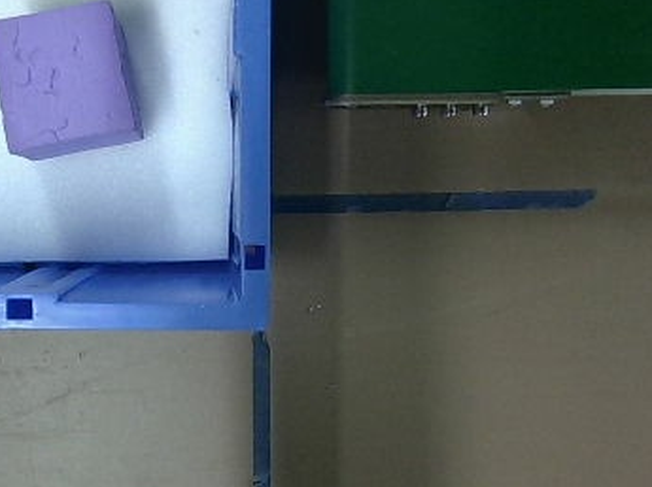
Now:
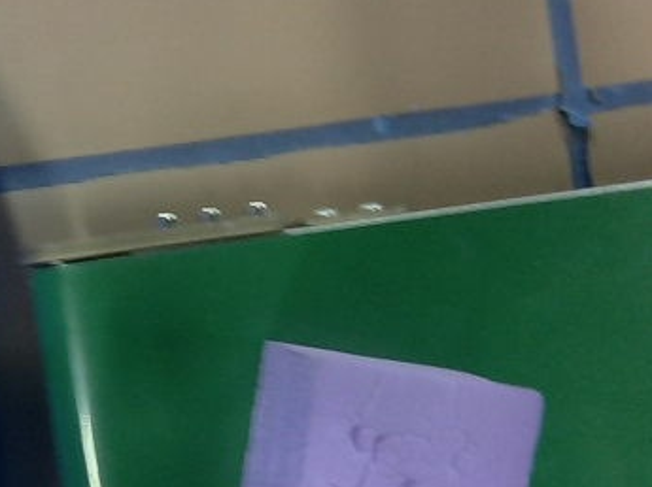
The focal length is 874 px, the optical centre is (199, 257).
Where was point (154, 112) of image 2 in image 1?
out of view
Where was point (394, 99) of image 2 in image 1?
out of view
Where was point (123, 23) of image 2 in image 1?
out of view
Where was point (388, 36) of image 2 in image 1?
out of view
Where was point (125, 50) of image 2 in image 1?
out of view
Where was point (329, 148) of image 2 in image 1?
out of view
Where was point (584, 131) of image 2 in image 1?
out of view
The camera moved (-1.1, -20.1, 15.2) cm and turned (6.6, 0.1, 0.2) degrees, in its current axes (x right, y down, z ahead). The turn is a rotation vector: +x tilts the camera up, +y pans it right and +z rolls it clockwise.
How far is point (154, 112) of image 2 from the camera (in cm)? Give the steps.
Match in image 1: out of view, so can't triangulate
Depth by eye ≈ 33.6 cm
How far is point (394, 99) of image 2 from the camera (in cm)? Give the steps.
Match in image 1: out of view, so can't triangulate
Depth by eye ≈ 33.7 cm
